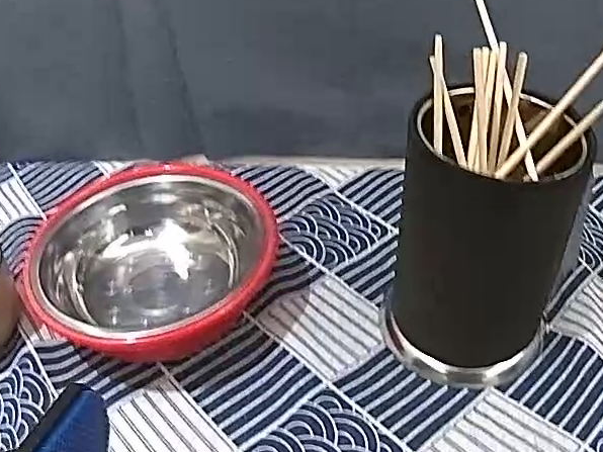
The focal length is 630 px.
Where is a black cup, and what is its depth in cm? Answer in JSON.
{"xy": [478, 243], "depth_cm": 33.2}
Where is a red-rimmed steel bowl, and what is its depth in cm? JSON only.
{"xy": [146, 265], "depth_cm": 45.1}
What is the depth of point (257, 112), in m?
0.547
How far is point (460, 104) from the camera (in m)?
0.381
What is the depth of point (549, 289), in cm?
38.0
